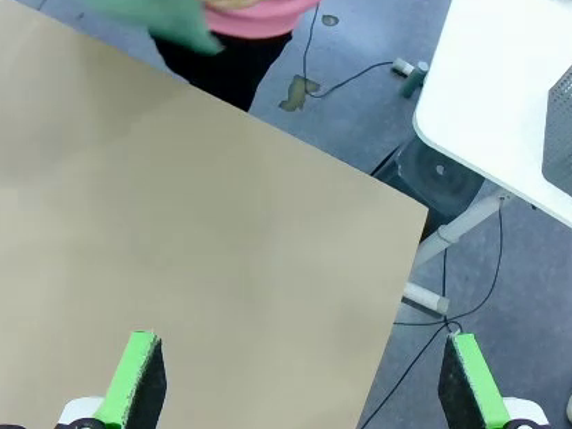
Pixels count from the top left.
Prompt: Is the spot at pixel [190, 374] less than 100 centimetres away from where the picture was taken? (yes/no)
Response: yes

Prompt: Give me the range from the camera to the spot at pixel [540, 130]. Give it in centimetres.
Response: 97.3 centimetres

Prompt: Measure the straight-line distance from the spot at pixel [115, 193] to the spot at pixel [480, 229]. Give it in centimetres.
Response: 159.3 centimetres

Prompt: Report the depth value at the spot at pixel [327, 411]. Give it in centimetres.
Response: 64.4 centimetres

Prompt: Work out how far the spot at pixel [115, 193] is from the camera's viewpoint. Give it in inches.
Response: 27.3 inches

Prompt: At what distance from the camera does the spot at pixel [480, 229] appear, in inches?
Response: 75.0 inches

